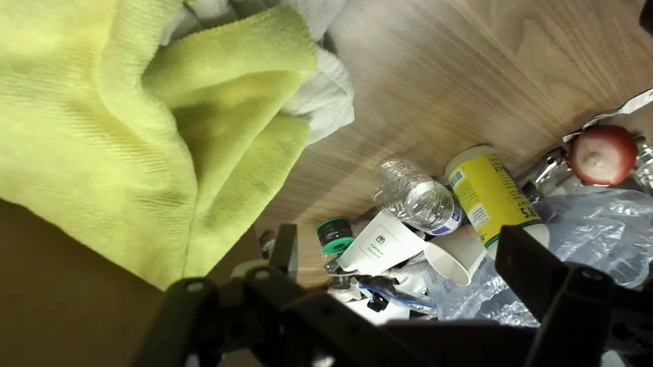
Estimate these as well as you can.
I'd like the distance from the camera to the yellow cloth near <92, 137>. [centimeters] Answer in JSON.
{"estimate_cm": 16.4}
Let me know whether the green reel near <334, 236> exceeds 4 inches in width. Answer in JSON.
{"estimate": false}
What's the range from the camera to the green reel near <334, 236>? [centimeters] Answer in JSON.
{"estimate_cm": 48.6}
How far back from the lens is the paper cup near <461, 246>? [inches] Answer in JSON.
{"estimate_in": 22.6}
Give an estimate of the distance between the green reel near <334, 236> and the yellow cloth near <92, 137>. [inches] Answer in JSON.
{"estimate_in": 13.8}
